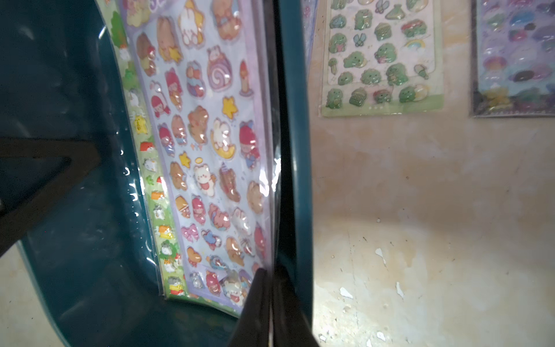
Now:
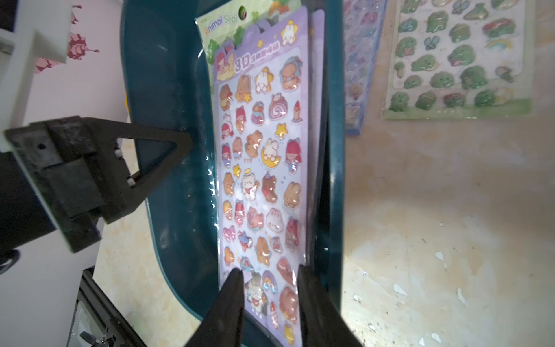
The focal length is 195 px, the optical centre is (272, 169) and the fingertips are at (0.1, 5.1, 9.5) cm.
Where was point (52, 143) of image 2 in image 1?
out of view
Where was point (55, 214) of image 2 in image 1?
out of view
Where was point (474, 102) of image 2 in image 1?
[399, 98]
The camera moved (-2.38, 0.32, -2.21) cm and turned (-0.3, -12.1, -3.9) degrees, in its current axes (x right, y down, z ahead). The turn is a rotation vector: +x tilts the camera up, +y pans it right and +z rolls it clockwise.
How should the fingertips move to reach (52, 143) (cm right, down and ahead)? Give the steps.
In image 1: out of view, so can't triangulate
Depth by eye ≈ 10.4 cm
Right of the camera = (x - centre x) × depth / focal length = (52 - 272) × 10.4 / 195 = -11.7 cm
Down from the camera = (y - centre y) × depth / focal length = (143 - 169) × 10.4 / 195 = -1.4 cm
Offset = (right, down, depth) - fingertips = (-11.7, -1.4, 10.4) - (0.1, 5.1, 9.5) = (-11.8, -6.5, 0.9) cm
Is that point where the fingertips would close? no
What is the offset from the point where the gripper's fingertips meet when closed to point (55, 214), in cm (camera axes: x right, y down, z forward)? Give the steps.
In image 1: out of view, so can't triangulate
Depth by eye ≈ 10.7 cm
Right of the camera = (x - centre x) × depth / focal length = (55 - 272) × 10.7 / 195 = -11.9 cm
Down from the camera = (y - centre y) × depth / focal length = (214 - 169) × 10.7 / 195 = 2.5 cm
Offset = (right, down, depth) - fingertips = (-11.9, 2.5, 10.7) - (0.1, 5.1, 9.5) = (-12.0, -2.6, 1.2) cm
Is that point where the fingertips would close? no
